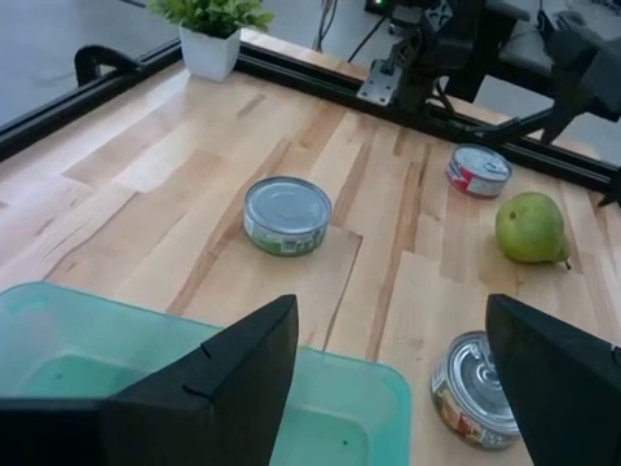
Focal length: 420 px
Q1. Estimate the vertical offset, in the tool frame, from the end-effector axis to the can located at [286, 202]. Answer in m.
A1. down 0.054 meters

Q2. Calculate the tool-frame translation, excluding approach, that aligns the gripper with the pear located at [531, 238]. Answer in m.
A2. right 0.176 meters and down 0.101 meters

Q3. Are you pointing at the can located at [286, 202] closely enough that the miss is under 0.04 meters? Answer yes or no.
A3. no

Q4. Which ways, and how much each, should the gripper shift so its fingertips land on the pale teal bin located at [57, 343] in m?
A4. left 0.215 meters, down 0.109 meters and forward 0.143 meters

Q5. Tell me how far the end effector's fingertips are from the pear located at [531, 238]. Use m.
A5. ~0.386 meters

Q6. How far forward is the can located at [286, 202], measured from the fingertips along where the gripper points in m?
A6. ~0.304 meters

